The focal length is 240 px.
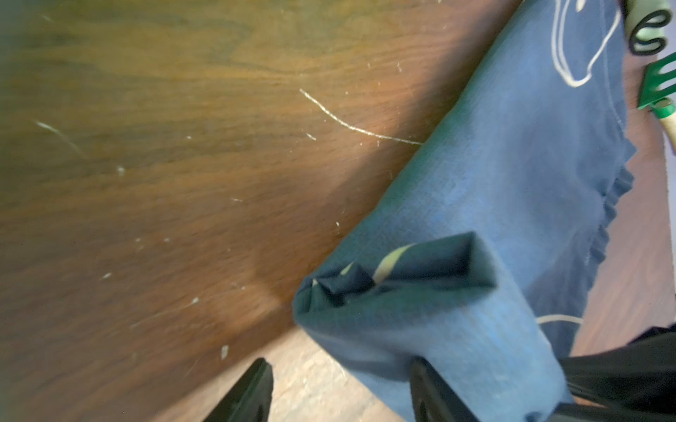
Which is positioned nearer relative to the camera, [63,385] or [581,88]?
[63,385]

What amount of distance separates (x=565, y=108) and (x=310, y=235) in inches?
9.57

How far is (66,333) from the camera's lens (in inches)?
3.20

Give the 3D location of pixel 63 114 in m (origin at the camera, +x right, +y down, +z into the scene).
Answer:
(-0.093, -0.034, 0.081)

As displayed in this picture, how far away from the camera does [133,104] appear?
0.291 ft

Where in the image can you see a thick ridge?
[420, 328]

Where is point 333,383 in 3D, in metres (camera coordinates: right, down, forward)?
(-0.002, 0.082, 0.126)

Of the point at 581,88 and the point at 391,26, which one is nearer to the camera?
the point at 391,26

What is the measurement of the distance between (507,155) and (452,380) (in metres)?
0.14

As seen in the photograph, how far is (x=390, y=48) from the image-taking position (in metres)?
0.14

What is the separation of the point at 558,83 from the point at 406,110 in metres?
0.15

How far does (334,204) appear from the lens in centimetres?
12.5

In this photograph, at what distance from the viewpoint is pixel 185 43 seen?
96 millimetres

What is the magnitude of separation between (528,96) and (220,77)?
20.2 cm

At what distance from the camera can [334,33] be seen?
124 millimetres

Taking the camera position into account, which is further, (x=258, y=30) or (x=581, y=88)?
(x=581, y=88)

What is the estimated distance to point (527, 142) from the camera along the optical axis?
0.571 ft

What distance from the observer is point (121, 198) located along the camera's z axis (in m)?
0.09
